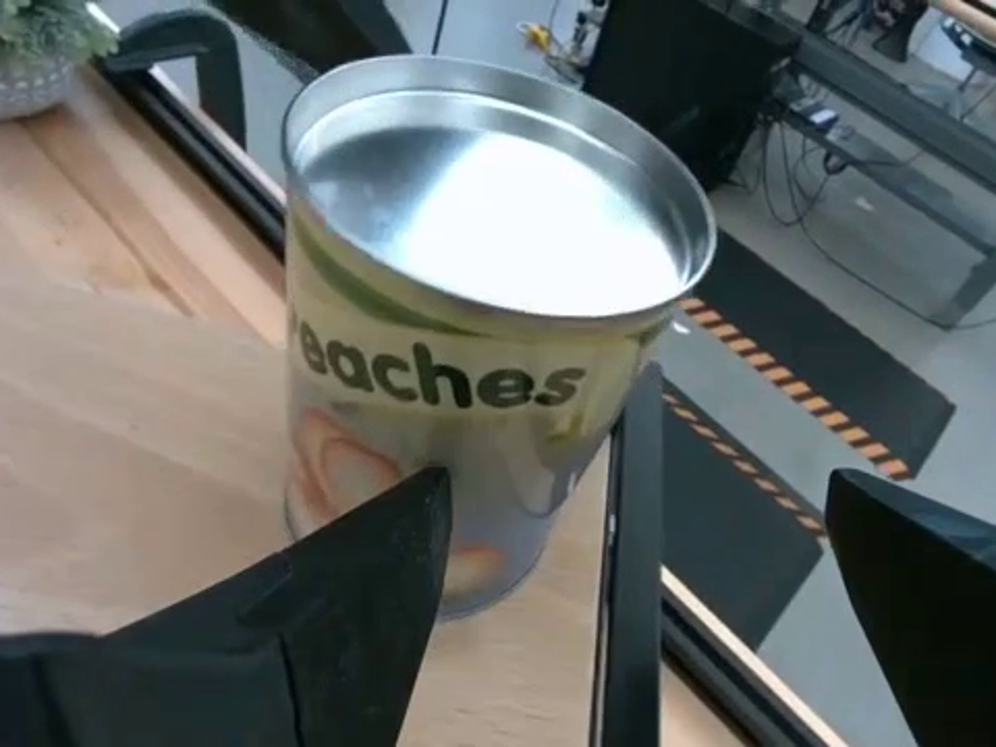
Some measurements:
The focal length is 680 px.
lateral correction for the can at column 501, row 225:
left
the can at column 501, row 225 offset above or below gripper aim (wrist camera):
4.2 centimetres up
